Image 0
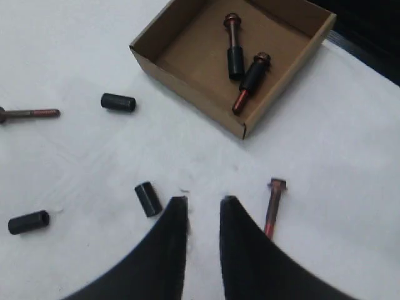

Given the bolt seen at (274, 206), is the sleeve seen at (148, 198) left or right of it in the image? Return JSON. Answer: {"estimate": "left"}
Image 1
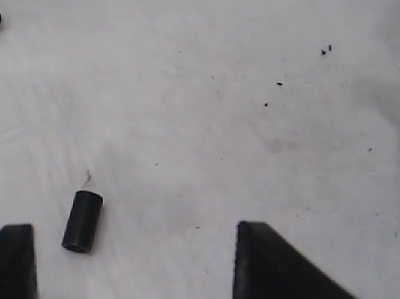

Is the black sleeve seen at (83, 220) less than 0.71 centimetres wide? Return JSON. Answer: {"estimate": false}
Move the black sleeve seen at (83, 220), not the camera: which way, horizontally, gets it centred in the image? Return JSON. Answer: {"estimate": "right"}
